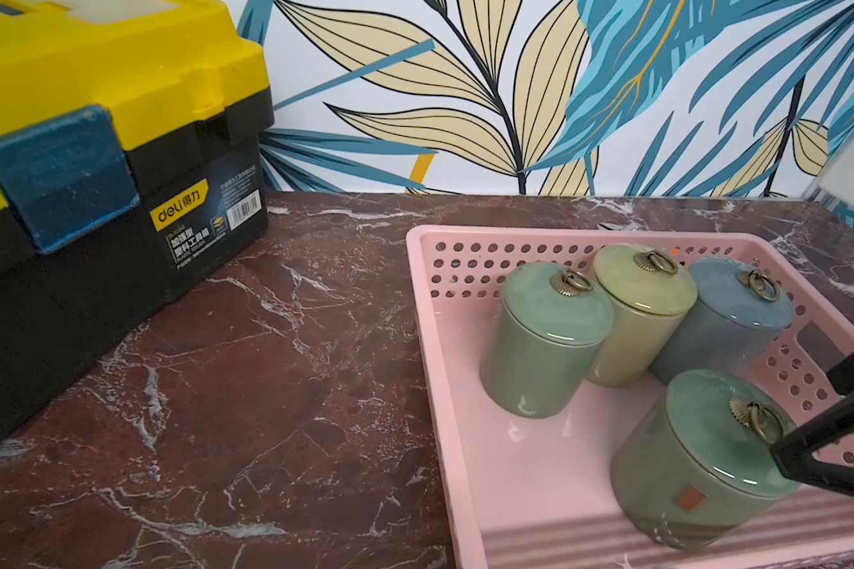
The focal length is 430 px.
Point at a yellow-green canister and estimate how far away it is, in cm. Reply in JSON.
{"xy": [653, 289], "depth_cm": 31.4}
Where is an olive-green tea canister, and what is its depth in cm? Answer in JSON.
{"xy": [554, 316], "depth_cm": 28.3}
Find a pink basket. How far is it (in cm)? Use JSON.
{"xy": [550, 550], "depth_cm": 27.5}
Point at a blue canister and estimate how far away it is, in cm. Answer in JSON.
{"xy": [742, 313], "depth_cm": 31.8}
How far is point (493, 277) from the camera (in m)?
0.38
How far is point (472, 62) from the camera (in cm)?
47.9
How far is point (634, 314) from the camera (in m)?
0.31
